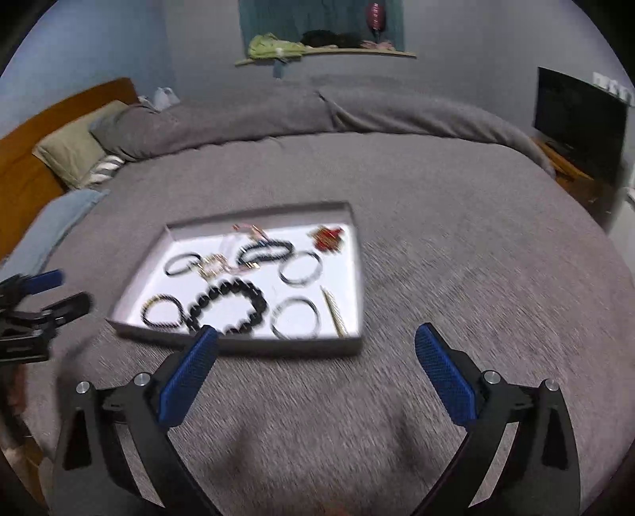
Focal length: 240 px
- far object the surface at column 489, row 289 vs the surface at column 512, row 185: The surface at column 512, row 185
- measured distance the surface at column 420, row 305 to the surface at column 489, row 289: 90mm
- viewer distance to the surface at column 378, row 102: 605mm
